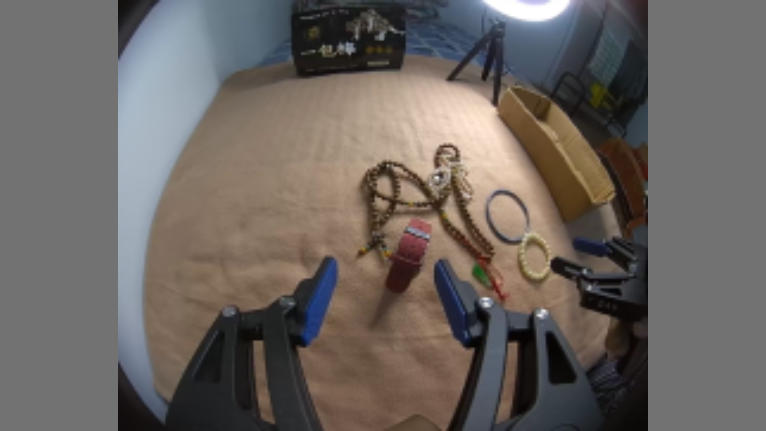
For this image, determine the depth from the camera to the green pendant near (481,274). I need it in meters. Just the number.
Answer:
0.183
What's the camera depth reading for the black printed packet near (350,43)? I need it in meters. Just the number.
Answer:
0.309
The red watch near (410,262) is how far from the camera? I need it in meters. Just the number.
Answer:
0.137
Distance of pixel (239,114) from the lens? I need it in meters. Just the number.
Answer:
0.283
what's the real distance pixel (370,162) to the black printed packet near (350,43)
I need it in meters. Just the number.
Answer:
0.293
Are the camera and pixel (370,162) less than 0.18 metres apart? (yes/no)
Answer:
no
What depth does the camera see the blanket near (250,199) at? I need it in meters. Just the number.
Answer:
0.206
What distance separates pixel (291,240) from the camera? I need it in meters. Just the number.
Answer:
0.189
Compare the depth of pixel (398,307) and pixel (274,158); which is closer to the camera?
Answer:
pixel (398,307)
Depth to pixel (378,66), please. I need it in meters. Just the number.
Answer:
0.364
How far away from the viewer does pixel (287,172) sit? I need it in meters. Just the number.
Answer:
0.226
